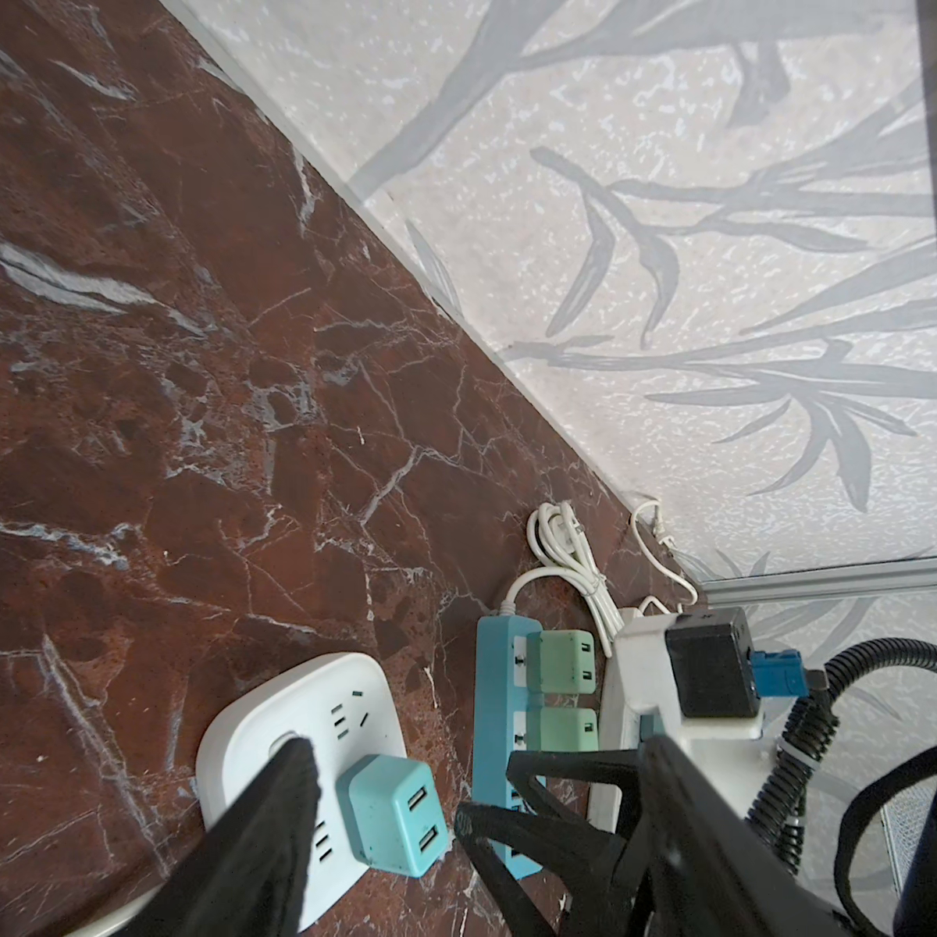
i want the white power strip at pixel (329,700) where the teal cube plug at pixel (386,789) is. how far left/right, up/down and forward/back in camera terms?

right 3.4 cm, down 2.7 cm and back 2.8 cm

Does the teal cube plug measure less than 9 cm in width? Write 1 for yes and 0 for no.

1

